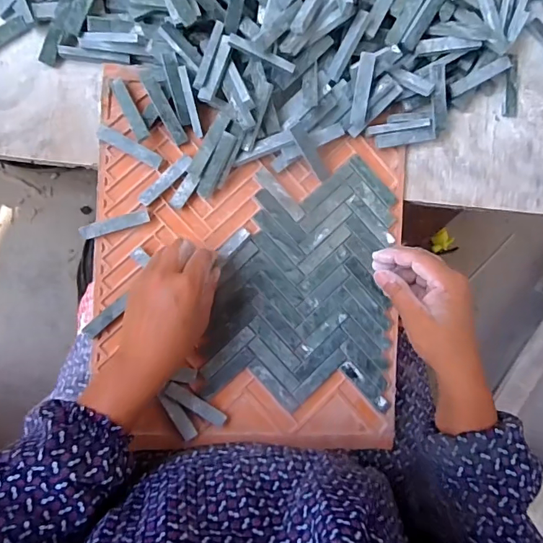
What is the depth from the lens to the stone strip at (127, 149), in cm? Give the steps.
Edges: (97, 130), (162, 164)
True size parallel to the image plane ~ 6.8 cm
Size in pixels = sqrt((162 - 97)**2 + (164 - 130)**2) = 73 px
Focal length ~ 460 px
Depth = focal length * true size / size in pixels = 460 * 6.8 / 73 = 42.8 cm
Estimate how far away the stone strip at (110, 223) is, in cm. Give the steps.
Edges: (80, 234), (149, 214)
True size parallel to the image plane ~ 6.7 cm
Size in pixels = sqrt((149 - 80)**2 + (234 - 214)**2) = 72 px
Depth = focal length * true size / size in pixels = 460 * 6.7 / 72 = 42.8 cm
